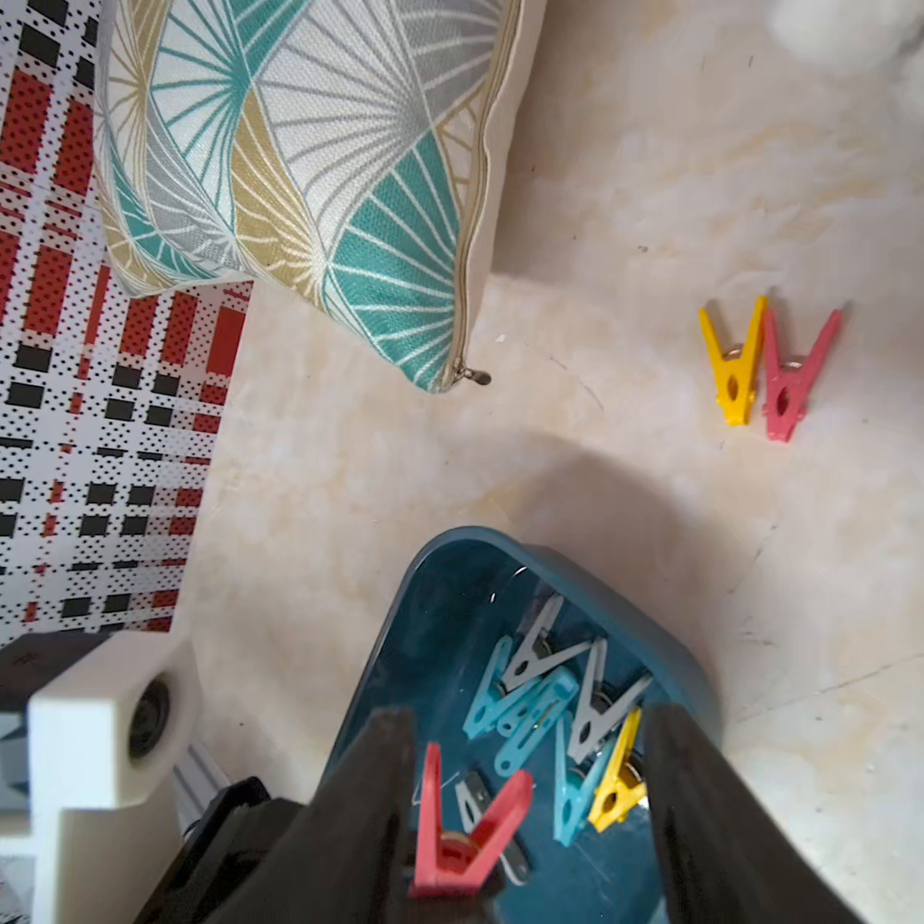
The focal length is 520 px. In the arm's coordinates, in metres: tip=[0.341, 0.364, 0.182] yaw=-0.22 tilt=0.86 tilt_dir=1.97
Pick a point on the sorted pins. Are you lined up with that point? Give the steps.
Sorted pins: pixel (579, 719)
Where the gripper would land, going straight down: (745, 648)
Gap right in the image ≈ -0.077 m
Gap up in the image ≈ -0.036 m
Image right, in the arm's axes = (cos(yaw), sin(yaw)) = (cos(-0.22), sin(-0.22)) = (0.976, -0.218)
Image up, in the arm's axes = (-sin(yaw), cos(yaw)) = (0.218, 0.976)
Move = gap right × image right + gap up × image up = -0.077 × (0.976, -0.218) + (-0.036) × (0.218, 0.976) = (-0.083, -0.018) m
Goal = tip + move = (0.341, 0.364) + (-0.083, -0.018) = (0.258, 0.346) m
Length of the move = √((-0.083)² + (-0.018)²) = 0.085 m
Lined up (within 0.02 m)? 0.085 ≥ 0.02, so no
